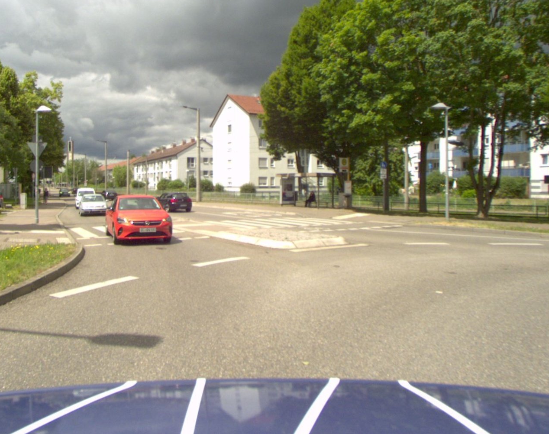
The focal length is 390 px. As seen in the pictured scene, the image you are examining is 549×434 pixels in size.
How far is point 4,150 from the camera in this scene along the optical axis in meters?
26.5

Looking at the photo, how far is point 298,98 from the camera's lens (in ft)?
78.8

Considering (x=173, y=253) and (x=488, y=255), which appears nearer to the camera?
(x=173, y=253)

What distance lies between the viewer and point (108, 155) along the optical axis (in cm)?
6327

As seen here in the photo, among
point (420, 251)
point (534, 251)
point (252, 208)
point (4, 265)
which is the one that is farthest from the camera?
point (252, 208)

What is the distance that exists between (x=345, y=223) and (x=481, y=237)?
5.86 meters

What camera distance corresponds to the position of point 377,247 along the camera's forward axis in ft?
39.0

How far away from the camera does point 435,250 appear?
1193 centimetres

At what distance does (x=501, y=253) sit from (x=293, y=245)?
5.57m

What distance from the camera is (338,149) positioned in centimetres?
2772

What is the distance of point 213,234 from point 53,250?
5.89 metres

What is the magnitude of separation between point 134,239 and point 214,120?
187 ft

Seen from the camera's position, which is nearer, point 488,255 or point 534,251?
point 488,255

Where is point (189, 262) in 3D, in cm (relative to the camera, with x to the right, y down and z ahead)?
(-200, 104, 889)

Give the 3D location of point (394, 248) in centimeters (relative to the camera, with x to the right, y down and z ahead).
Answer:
(323, 84, 1216)

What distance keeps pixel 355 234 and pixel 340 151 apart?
13.0 meters

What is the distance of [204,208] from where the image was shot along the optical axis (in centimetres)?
3000

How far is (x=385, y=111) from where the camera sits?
20455mm

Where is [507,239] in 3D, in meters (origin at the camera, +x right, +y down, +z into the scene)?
(7.78, 0.68, 15.54)

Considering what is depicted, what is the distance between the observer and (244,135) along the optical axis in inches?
2212

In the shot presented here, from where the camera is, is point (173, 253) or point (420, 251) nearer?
point (173, 253)

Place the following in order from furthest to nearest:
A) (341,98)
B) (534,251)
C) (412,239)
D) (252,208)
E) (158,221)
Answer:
1. (252,208)
2. (341,98)
3. (412,239)
4. (534,251)
5. (158,221)

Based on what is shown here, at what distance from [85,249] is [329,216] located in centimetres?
1537
